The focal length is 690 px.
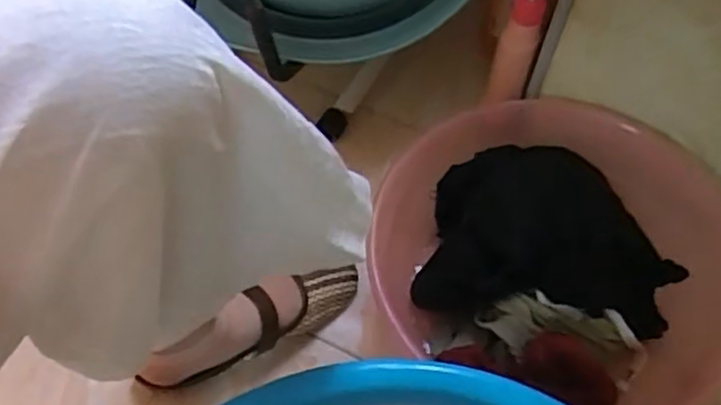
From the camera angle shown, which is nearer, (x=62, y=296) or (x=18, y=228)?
(x=18, y=228)

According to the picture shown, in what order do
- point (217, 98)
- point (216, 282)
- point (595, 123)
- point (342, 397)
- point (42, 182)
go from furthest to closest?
point (595, 123)
point (342, 397)
point (216, 282)
point (217, 98)
point (42, 182)

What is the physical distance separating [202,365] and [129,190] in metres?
0.389

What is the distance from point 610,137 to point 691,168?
0.375ft

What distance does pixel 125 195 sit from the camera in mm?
296

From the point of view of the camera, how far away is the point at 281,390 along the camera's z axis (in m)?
0.529

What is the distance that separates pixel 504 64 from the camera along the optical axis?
31.39 inches

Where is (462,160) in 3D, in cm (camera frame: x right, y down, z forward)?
(10.9, -4.5, 73.7)

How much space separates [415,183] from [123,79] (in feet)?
1.608

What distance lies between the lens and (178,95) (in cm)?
29.7

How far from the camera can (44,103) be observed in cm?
27.0

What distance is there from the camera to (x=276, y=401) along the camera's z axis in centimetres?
52.5

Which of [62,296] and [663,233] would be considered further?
[663,233]

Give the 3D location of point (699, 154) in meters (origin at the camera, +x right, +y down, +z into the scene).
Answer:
(0.371, -0.052, 0.757)

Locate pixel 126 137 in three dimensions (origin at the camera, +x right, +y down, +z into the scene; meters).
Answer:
(-0.096, -0.027, 0.284)

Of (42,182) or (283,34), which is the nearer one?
(42,182)

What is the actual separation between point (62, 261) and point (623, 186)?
60.6 cm

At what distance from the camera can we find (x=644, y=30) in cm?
67.5

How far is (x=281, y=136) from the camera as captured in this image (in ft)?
1.167

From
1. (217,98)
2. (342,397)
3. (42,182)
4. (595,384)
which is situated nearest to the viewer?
(42,182)

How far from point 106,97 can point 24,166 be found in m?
0.042

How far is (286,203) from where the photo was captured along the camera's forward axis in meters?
0.407

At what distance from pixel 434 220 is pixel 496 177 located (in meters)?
0.084
